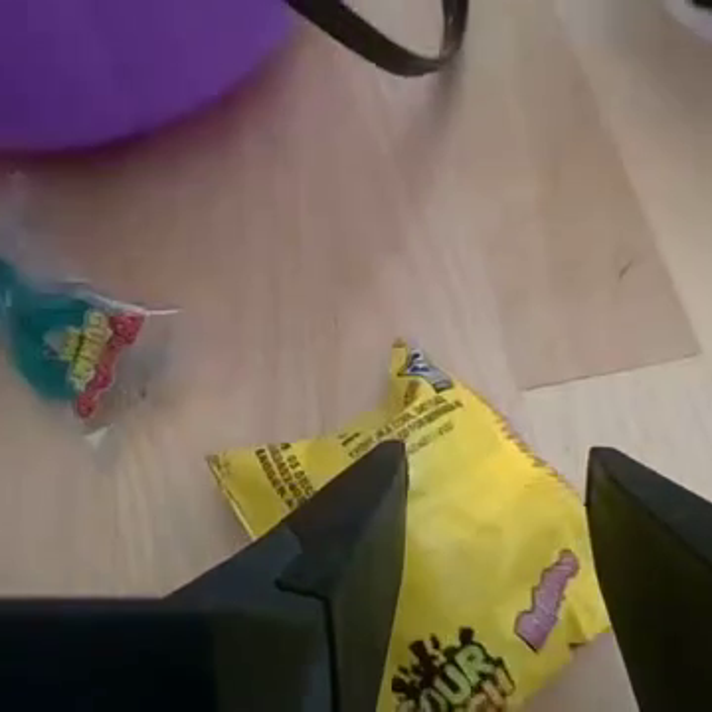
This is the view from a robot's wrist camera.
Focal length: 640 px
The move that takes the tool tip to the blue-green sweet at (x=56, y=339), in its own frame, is 0.10 meters left, 0.01 meters up and 0.04 meters forward.
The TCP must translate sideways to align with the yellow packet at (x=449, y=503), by 0.01 meters left.
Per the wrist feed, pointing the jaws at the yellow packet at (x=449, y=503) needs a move down.
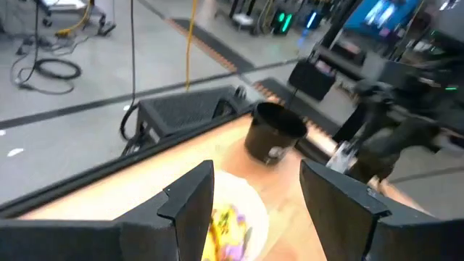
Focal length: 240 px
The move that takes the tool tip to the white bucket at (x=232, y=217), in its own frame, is 0.01 meters left, 0.20 meters down and 0.21 meters forward.
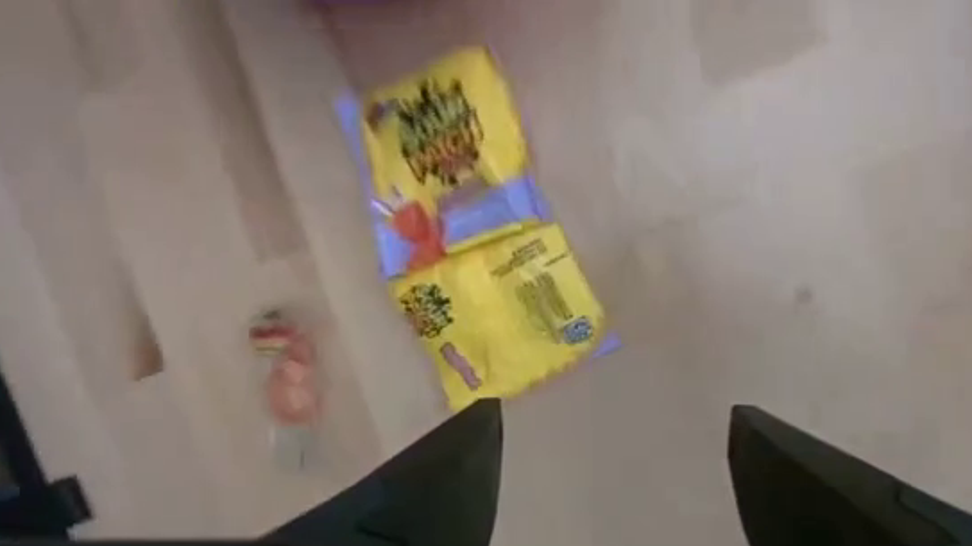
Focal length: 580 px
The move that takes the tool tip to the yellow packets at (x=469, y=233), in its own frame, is 0.05 meters left, 0.01 meters up and 0.15 meters forward.
